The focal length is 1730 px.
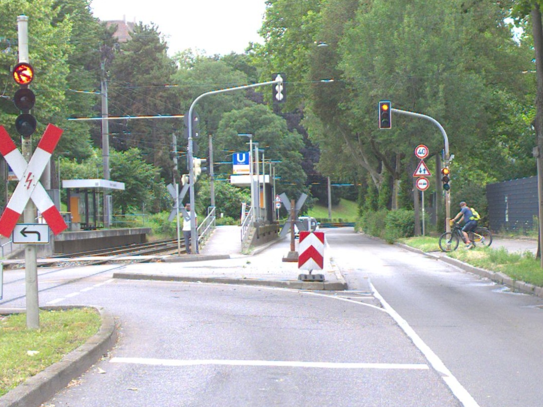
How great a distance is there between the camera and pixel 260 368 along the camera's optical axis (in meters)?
16.1

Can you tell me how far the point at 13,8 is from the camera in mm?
70334

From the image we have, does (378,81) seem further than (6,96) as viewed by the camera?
Yes

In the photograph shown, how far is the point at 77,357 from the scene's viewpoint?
1539 centimetres

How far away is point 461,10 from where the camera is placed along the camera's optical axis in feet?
257

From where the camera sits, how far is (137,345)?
60.0 feet

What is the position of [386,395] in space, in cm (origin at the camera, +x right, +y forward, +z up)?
(92, 1389, -154)

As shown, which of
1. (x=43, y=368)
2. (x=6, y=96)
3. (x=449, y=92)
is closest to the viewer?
(x=43, y=368)

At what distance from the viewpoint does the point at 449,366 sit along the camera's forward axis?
653 inches

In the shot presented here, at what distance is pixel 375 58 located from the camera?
3146 inches

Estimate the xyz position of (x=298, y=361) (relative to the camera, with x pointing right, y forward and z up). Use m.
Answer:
(0.27, 16.84, -1.53)

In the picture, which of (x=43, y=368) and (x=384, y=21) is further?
(x=384, y=21)

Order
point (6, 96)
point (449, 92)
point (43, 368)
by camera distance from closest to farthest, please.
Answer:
point (43, 368) < point (6, 96) < point (449, 92)

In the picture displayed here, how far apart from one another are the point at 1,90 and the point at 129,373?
2246 inches

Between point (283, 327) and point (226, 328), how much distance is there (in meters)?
0.72

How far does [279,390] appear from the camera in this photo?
14140 millimetres

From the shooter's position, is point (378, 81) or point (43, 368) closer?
point (43, 368)

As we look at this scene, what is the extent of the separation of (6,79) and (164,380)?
57053 millimetres

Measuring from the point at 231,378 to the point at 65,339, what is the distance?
2996mm

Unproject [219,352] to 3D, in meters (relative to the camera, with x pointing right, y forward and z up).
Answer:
(-0.53, 17.77, -1.52)

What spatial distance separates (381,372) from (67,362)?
2949 millimetres

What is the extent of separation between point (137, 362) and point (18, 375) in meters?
2.78

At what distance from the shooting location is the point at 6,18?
7043 centimetres
